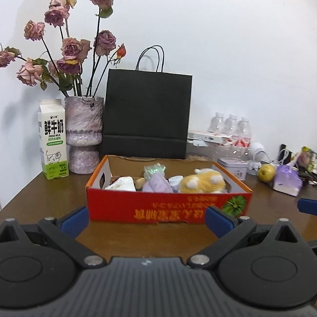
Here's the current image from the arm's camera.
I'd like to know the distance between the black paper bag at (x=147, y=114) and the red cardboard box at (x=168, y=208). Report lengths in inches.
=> 11.9 in
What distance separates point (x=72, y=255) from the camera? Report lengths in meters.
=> 0.058 m
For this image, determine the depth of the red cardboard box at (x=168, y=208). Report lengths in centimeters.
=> 32.4 cm
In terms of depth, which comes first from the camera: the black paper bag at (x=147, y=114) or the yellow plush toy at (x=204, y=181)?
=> the yellow plush toy
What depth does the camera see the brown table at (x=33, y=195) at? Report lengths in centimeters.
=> 36.7 cm
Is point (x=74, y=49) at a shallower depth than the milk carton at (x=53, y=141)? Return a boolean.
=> true
